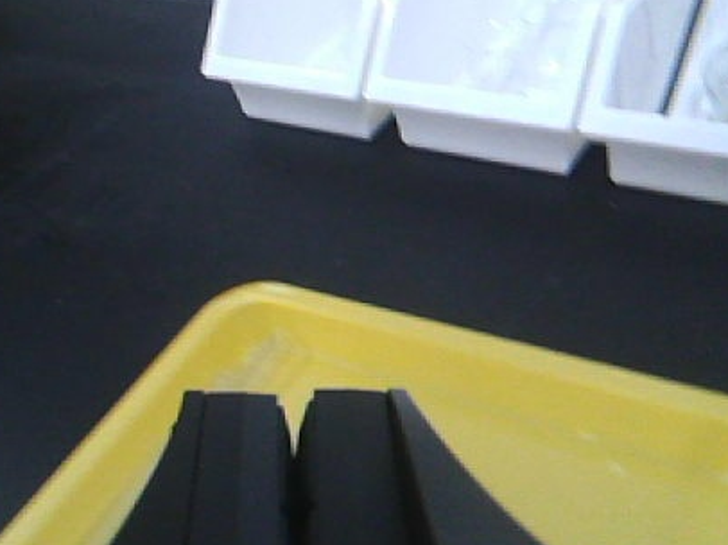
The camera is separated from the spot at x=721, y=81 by 58 cm.
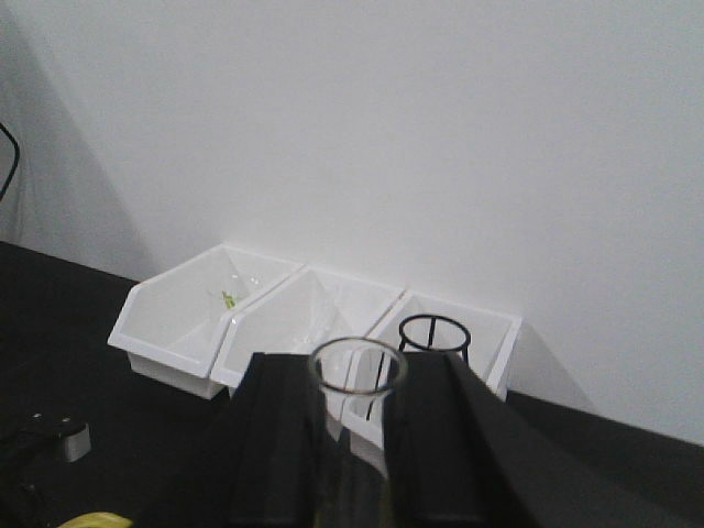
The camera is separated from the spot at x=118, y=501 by 54 cm.
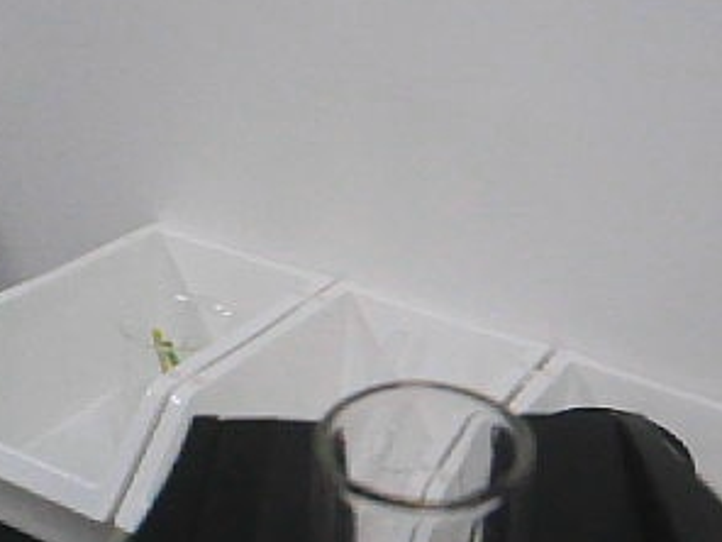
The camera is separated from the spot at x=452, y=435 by 12 cm.
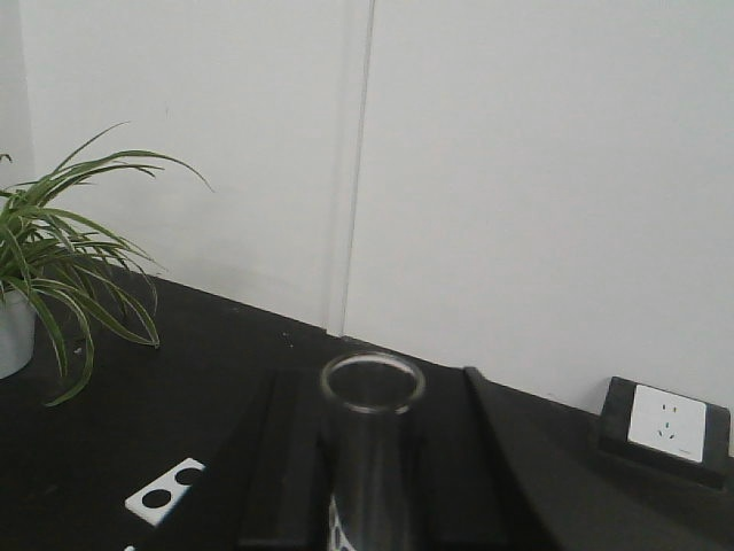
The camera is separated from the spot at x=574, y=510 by 7 cm.
